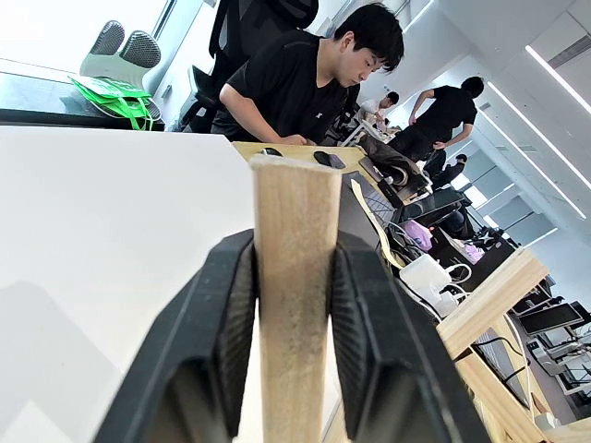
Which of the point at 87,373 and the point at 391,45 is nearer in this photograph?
the point at 87,373

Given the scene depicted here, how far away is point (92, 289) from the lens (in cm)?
22.0

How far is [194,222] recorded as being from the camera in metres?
0.344

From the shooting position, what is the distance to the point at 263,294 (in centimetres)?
8.4

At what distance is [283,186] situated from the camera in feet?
0.248

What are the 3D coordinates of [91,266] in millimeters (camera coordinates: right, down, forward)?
(-165, 31, 231)

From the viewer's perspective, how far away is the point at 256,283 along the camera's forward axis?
8.6 cm

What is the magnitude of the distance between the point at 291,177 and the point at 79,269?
229mm

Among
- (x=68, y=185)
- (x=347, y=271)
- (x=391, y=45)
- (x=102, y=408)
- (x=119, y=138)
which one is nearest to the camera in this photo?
(x=347, y=271)

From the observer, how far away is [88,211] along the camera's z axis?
0.855 ft

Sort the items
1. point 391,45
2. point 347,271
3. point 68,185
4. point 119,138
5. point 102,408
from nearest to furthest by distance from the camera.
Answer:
point 347,271 → point 102,408 → point 68,185 → point 119,138 → point 391,45

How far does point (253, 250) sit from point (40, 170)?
0.282 metres

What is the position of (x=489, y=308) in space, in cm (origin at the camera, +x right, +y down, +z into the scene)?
(19.8, 8.1, 28.3)

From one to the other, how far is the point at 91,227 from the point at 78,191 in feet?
0.143

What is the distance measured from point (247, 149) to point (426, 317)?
2.011 feet

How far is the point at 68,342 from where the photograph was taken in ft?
0.614

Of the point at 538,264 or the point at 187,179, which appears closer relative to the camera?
the point at 538,264

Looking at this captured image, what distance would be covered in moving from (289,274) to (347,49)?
1.103 metres

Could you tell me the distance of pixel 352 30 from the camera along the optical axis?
948 millimetres

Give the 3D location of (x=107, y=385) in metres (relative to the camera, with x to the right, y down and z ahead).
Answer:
(-0.123, 0.104, 0.186)

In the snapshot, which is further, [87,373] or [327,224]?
[87,373]

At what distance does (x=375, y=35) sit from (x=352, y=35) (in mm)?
79

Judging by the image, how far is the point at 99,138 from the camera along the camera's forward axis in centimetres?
33.0
